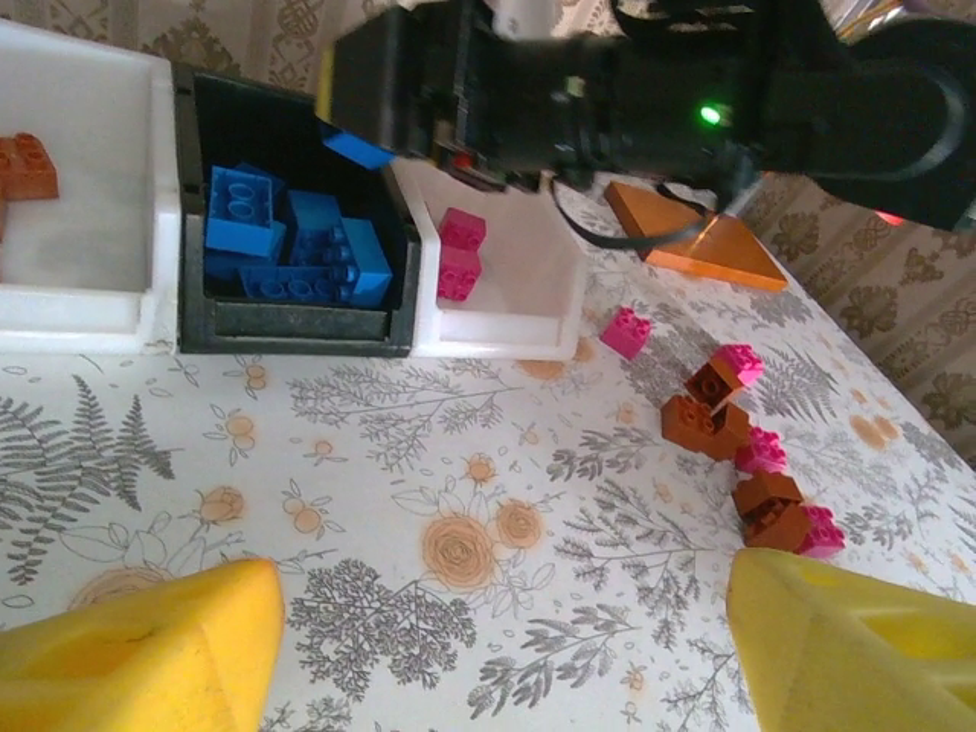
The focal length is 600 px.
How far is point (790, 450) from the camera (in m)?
0.50
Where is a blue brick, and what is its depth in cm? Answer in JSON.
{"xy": [241, 206], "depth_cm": 32.1}
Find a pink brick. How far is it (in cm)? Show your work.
Pixel: (629, 331)
Endpoints: (616, 349), (638, 316)
Size in the image = sqrt((638 - 616)^2 + (349 - 316)^2) = 40 px
True size ≈ 3.3 cm
Depth = focal length * true size / size in the image = 600 * 3.3 / 40 = 49.5 cm
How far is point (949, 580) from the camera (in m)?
0.47
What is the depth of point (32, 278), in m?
0.30
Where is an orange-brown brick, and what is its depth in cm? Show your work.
Pixel: (28, 176)
Endpoints: (26, 133), (30, 198)
Size in the image = sqrt((30 - 26)^2 + (198 - 133)^2) = 65 px
True size ≈ 3.8 cm
Depth = focal length * true size / size in the image = 600 * 3.8 / 65 = 35.1 cm
